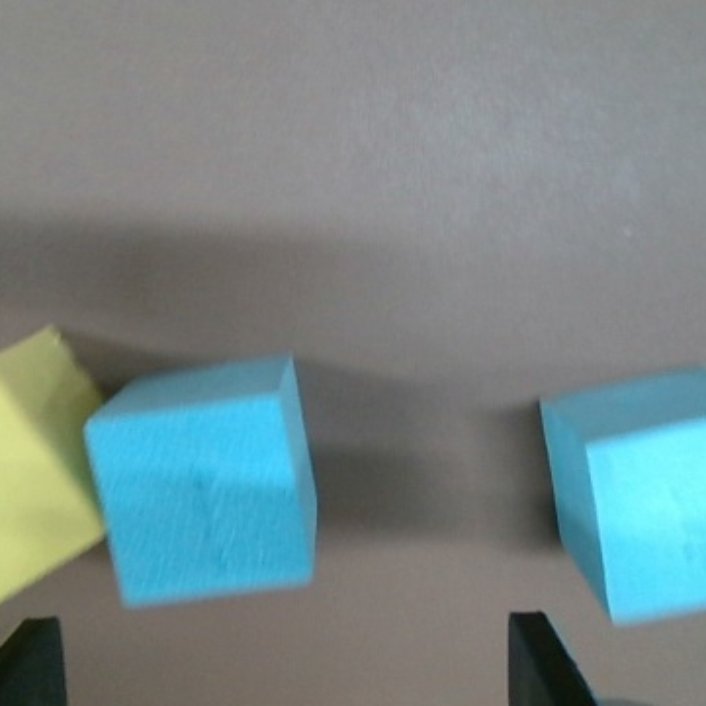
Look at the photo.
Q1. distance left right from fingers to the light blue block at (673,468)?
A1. From here, 10.8 centimetres to the right.

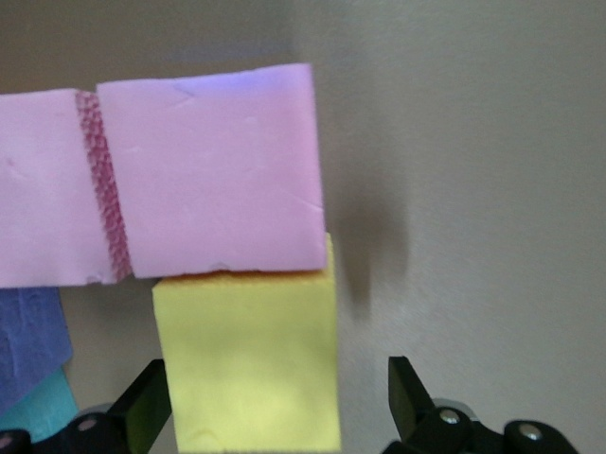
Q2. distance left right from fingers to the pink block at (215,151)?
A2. From here, 1.5 centimetres to the left.

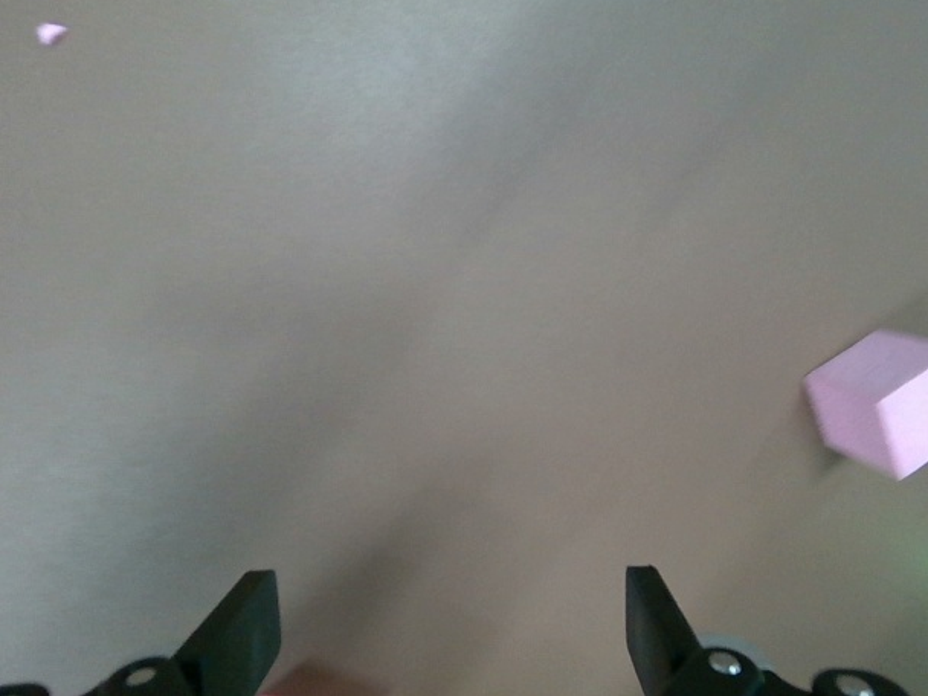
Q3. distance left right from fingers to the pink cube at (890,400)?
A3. From here, 24.4 centimetres to the right.

